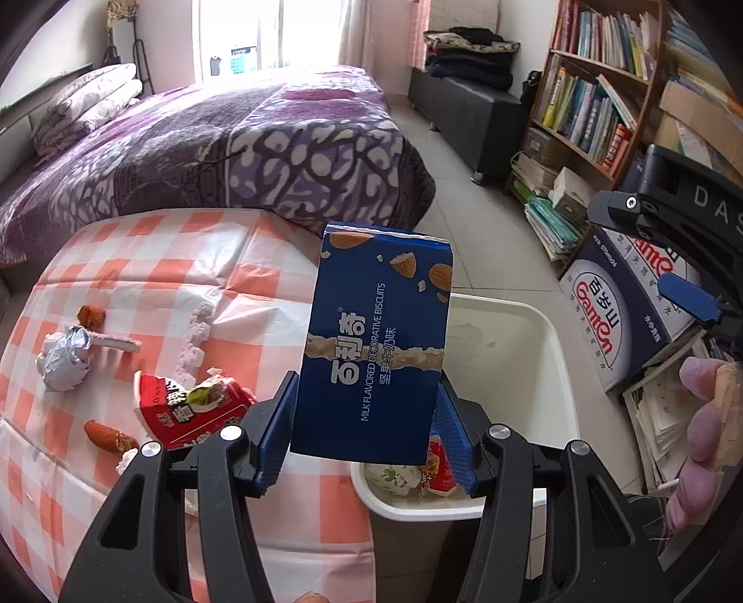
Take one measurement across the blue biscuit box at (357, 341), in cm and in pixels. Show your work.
Real size ~ 5.2 cm
Edges: (307, 335), (443, 354)
Size in pixels = sqrt((443 - 307)**2 + (354 - 335)**2) = 137 px
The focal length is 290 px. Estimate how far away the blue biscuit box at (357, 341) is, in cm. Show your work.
Distance = focal length * real size / size in pixels = 290 * 5.2 / 137 = 11.0 cm
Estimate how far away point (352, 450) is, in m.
0.100
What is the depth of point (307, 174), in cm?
39.1
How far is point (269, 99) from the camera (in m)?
0.525
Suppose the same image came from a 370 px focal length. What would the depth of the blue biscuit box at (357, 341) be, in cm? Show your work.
Distance = focal length * real size / size in pixels = 370 * 5.2 / 137 = 14.0 cm
